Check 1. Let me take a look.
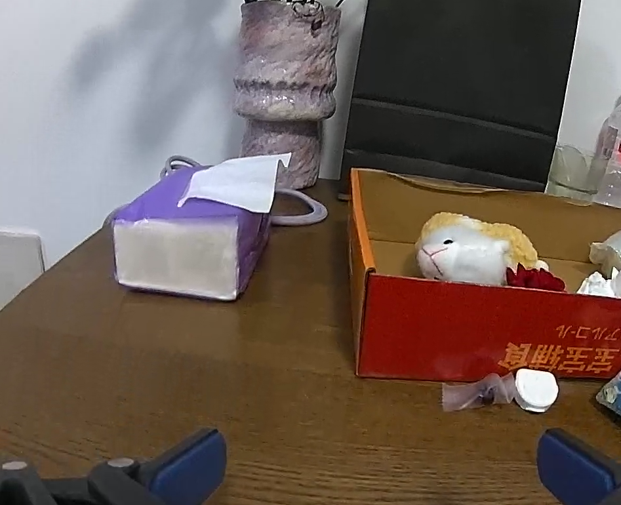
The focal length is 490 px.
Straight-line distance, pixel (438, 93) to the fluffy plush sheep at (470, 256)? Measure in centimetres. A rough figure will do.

30 cm

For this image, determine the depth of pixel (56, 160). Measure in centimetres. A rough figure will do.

79 cm

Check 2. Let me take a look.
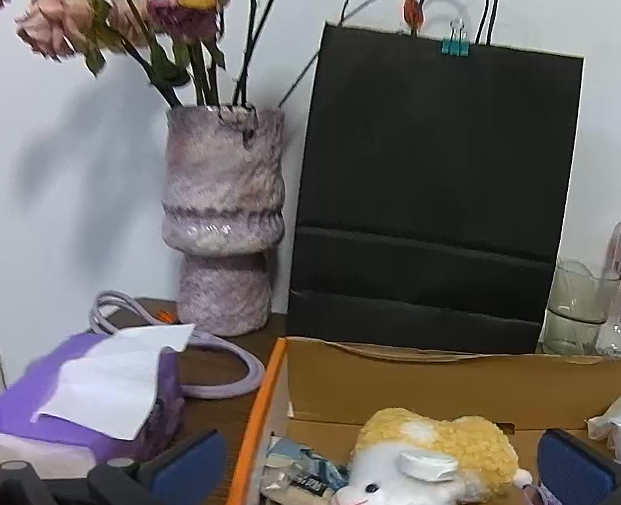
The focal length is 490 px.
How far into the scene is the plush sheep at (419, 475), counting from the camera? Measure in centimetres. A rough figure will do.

21 cm

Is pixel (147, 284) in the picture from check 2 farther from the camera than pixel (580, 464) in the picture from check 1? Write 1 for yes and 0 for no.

1

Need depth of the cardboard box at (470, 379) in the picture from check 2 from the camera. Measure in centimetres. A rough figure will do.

35 cm

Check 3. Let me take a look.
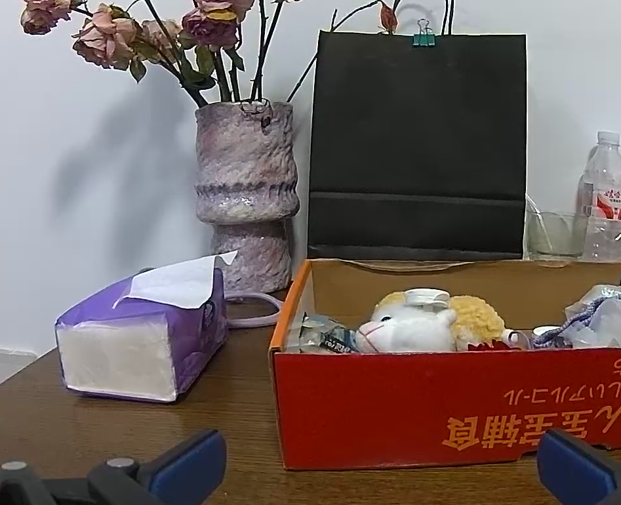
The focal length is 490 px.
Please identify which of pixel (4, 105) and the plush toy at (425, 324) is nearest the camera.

the plush toy at (425, 324)

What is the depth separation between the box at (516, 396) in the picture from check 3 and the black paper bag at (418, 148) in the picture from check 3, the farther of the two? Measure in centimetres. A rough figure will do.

32 cm

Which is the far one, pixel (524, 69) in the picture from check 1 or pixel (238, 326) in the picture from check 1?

pixel (524, 69) in the picture from check 1

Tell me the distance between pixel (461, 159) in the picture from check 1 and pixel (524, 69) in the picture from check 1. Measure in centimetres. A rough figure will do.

14 cm

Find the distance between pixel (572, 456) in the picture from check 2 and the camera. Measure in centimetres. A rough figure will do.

10 cm

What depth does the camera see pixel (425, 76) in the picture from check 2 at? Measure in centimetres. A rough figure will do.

43 cm

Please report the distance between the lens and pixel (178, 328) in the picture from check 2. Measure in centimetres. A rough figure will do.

33 cm

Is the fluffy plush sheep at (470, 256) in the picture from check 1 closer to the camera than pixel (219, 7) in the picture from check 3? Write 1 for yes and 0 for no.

1

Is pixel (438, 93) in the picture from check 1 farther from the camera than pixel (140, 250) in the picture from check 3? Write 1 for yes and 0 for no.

0

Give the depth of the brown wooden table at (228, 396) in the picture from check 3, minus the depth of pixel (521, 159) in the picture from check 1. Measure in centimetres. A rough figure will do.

-21 cm

